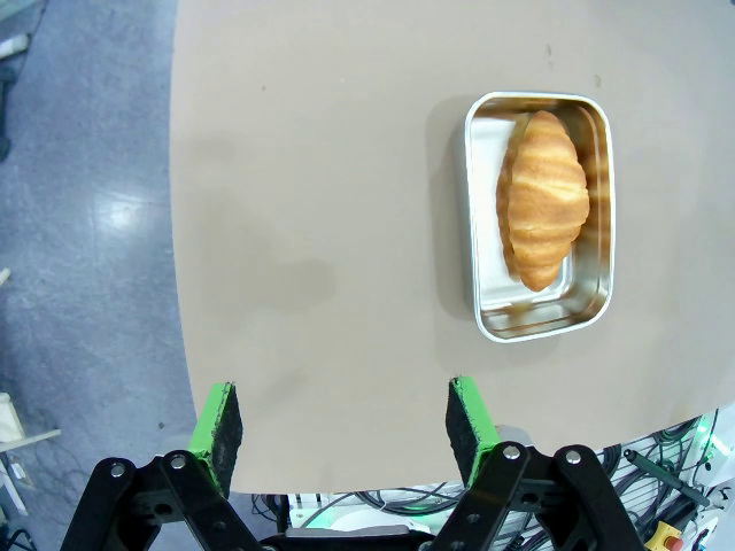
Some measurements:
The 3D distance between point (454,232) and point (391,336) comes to 4.0 inches.
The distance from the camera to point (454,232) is 13.3 inches.
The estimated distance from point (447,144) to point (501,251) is 4.0 inches.
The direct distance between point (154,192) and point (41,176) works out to 17.0 inches.
